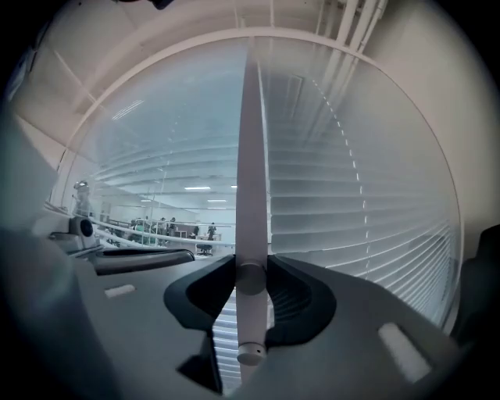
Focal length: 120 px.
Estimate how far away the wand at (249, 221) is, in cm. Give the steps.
Real size ≈ 2.9 cm
Edge pixels: (236, 221), (266, 221)
Size in the image = 266 - 236 = 30 px
Distance from the camera = focal length × real size / size in the image = 120 × 2.9 / 30 = 11.6 cm
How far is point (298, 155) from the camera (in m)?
0.167
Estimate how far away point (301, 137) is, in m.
0.176
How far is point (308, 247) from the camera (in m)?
0.135
